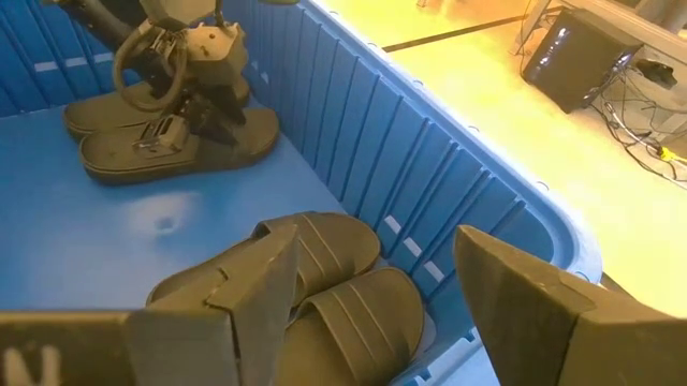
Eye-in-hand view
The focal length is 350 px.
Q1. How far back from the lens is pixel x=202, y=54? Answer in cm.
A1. 32.0

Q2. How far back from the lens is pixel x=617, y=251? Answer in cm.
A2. 166.3

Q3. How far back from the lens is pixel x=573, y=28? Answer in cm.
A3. 220.6

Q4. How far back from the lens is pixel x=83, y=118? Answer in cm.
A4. 42.7

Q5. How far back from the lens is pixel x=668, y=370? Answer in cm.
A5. 4.3

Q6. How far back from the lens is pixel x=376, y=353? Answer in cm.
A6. 28.8

